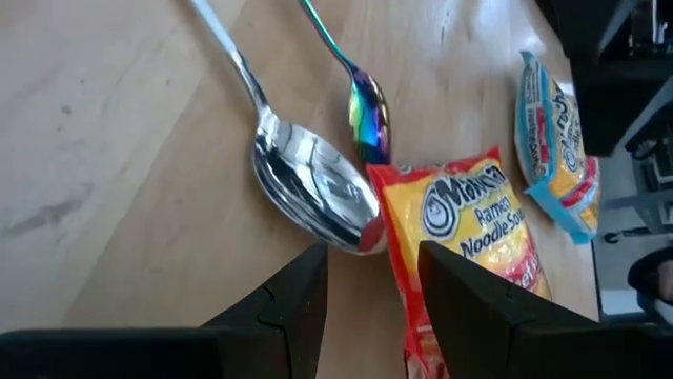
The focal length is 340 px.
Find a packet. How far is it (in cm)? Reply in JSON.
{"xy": [562, 174], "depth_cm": 25.1}
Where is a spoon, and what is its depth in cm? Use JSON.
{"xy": [313, 184], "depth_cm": 11.8}
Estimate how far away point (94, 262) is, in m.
0.09
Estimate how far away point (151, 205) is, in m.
0.10
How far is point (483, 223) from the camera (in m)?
0.14
